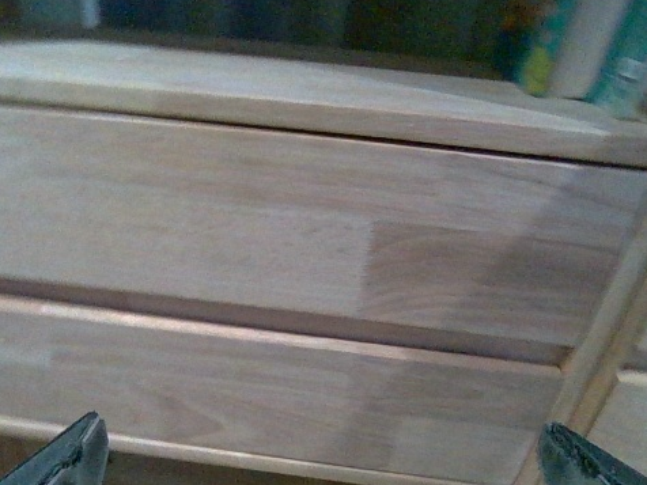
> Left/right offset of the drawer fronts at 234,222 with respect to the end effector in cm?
left 3.5 cm
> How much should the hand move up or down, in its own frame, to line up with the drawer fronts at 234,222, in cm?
down 5.9 cm
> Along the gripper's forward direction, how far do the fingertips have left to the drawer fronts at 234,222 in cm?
28.9 cm
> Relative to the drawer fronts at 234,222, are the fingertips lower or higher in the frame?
lower
